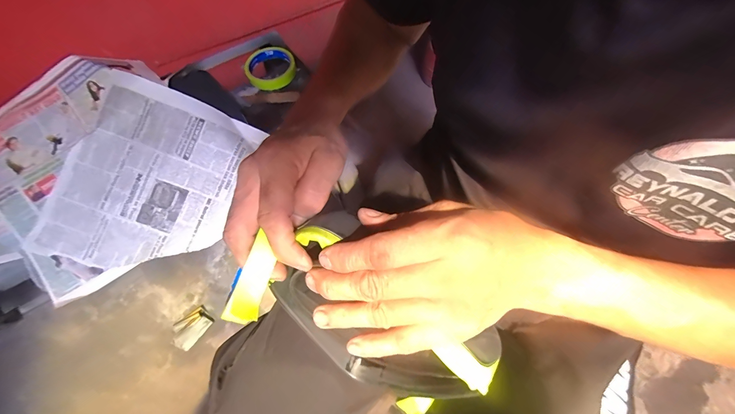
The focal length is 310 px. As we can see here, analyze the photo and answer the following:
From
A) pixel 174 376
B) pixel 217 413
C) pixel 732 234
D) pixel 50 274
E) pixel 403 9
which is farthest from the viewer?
pixel 174 376

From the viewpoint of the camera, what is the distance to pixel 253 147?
497mm

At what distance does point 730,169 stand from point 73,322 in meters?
1.073

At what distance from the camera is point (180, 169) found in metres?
0.467

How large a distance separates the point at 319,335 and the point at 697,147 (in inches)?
12.74

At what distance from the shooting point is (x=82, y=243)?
0.444 meters

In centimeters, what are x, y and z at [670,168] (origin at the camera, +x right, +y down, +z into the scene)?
(17.7, -2.3, 18.3)

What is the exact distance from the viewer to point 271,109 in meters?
0.697

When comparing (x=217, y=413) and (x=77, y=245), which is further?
(x=77, y=245)

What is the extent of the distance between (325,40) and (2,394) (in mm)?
1129

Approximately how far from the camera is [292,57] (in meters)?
0.580

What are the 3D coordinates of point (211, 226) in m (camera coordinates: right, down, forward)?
(-0.237, 0.030, 0.473)

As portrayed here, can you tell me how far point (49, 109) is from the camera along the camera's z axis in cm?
46.7

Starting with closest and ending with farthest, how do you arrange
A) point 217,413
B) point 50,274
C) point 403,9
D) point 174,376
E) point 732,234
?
1. point 732,234
2. point 217,413
3. point 403,9
4. point 50,274
5. point 174,376

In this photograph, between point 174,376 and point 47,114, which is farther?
point 174,376

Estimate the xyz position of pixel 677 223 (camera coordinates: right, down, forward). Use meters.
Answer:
(0.203, 0.011, 0.205)

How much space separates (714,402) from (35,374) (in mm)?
1422

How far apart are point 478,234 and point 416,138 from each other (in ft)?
2.606

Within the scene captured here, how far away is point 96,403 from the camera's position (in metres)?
0.655

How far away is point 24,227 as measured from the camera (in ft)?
1.428

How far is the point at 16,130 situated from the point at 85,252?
206mm

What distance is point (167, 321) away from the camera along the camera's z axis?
2.375 feet

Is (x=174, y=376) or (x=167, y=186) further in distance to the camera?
(x=174, y=376)
